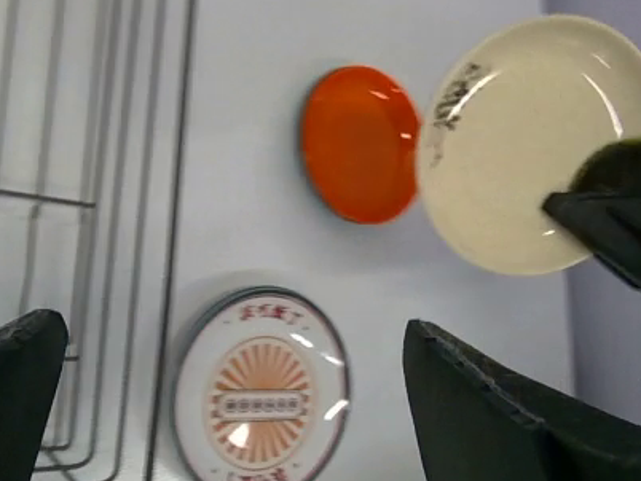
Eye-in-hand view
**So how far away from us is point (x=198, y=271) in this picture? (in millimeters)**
509

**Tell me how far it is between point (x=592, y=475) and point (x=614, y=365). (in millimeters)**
879

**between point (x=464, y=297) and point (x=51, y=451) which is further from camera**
point (x=464, y=297)

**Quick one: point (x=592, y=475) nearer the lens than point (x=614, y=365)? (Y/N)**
Y

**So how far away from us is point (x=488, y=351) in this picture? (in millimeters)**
741

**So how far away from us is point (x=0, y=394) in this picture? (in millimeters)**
109

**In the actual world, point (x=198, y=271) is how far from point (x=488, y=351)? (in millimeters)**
388

